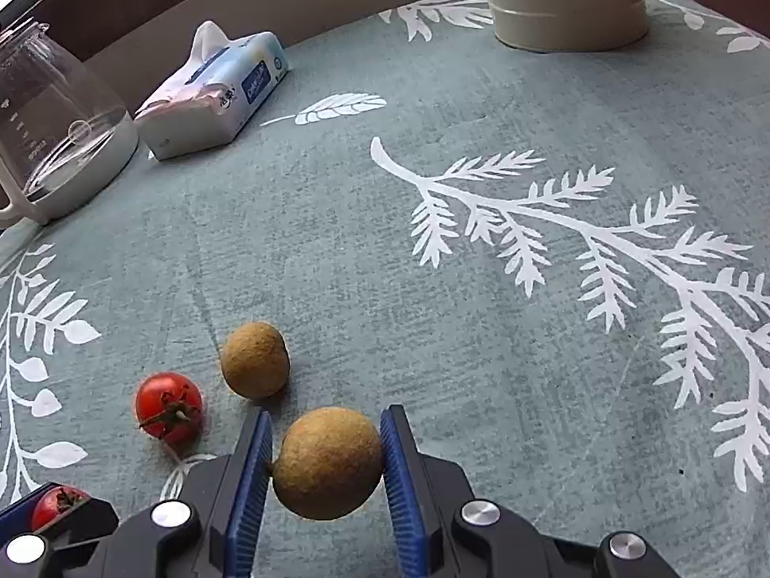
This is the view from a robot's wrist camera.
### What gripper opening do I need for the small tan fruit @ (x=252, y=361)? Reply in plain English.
25mm wide.

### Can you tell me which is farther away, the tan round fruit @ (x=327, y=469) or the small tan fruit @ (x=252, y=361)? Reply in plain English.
The small tan fruit lies farther out.

